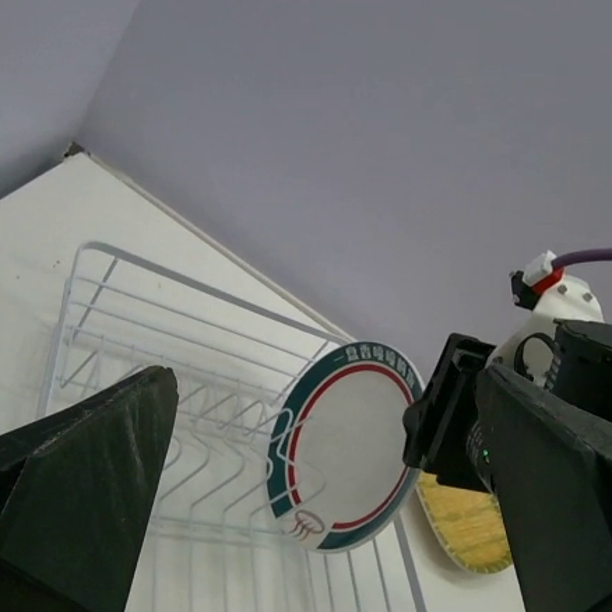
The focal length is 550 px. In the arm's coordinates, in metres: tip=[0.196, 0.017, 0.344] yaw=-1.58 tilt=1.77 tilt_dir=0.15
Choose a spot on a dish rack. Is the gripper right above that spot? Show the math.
Dish rack: pixel (221, 576)
Going straight down, the gripper lands: below the image
Gap right in the image ≈ 0.136 m
Gap up in the image ≈ 0.128 m
Image right, in the arm's axes = (cos(yaw), sin(yaw)) = (cos(-1.58), sin(-1.58)) = (-0.009, -1.000)
Image up, in the arm's axes = (-sin(yaw), cos(yaw)) = (1.000, -0.009)
Move = gap right × image right + gap up × image up = 0.136 × (-0.009, -1.000) + 0.128 × (1.000, -0.009) = (0.127, -0.137) m
New position = tip + move = (0.196, 0.017) + (0.127, -0.137) = (0.323, -0.120) m
Length of the move = √(0.127² + (-0.137)²) = 0.187 m
Lined up (within 0.02 m)? 0.187 ≥ 0.02, so no
